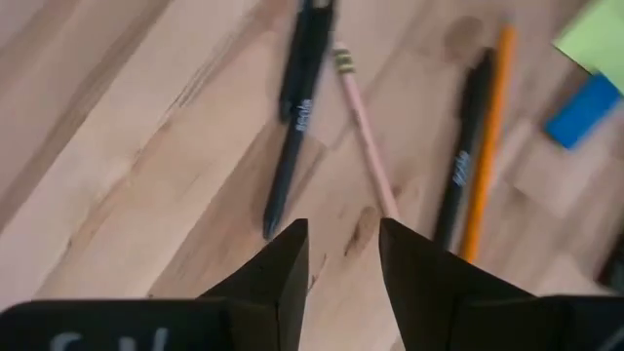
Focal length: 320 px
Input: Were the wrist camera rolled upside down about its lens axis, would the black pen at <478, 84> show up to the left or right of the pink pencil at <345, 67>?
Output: Left.
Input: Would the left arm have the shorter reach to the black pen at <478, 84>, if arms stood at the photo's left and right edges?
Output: No.
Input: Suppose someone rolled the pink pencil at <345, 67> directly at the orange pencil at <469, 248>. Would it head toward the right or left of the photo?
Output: Right.
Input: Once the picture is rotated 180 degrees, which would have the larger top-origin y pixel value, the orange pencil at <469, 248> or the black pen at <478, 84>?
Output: The black pen.
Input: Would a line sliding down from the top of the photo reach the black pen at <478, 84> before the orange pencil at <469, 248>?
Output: Yes.
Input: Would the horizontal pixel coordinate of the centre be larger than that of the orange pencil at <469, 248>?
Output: No.
